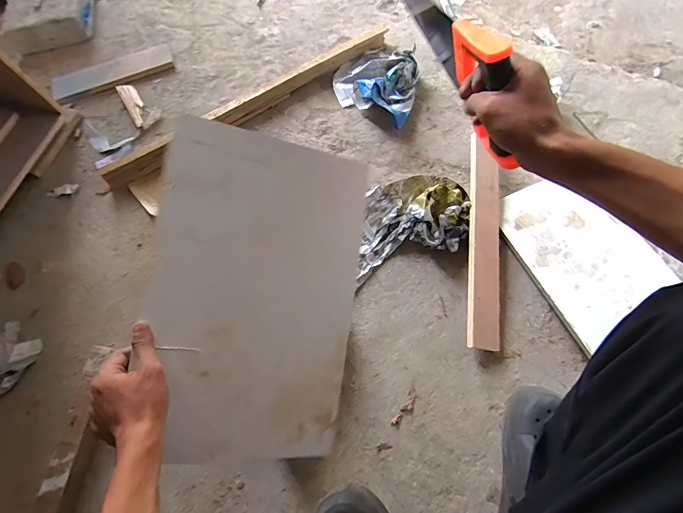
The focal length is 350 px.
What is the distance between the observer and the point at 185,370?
429 mm

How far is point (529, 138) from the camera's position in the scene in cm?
32.1

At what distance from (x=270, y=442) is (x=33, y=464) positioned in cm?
50.8

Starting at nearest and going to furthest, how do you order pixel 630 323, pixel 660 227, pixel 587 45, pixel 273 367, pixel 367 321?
pixel 660 227, pixel 630 323, pixel 273 367, pixel 367 321, pixel 587 45

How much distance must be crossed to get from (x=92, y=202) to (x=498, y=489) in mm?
1011

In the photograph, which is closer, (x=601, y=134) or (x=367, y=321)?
(x=367, y=321)

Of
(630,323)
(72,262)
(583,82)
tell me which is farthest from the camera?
(583,82)

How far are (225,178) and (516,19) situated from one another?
3.414 ft

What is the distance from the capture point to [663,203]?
27.6 centimetres

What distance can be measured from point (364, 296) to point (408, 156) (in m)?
0.355

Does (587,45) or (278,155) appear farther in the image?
(587,45)

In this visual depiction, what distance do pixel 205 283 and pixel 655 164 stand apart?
460 mm

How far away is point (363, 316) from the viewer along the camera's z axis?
69.8 centimetres

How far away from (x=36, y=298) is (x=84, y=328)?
0.140 meters

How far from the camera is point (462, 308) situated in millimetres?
699

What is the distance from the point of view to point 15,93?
0.826 metres

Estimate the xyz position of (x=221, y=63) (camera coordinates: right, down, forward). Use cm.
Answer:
(-32.6, -52.4, 96.4)

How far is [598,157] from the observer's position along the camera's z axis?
0.293 meters

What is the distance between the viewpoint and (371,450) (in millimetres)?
618

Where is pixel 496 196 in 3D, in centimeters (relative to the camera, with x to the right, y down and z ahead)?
(32.4, -12.6, 74.3)

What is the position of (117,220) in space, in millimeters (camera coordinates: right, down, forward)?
(-510, -81, 809)

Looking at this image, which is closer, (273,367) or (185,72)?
(273,367)

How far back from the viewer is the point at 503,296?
2.299 feet
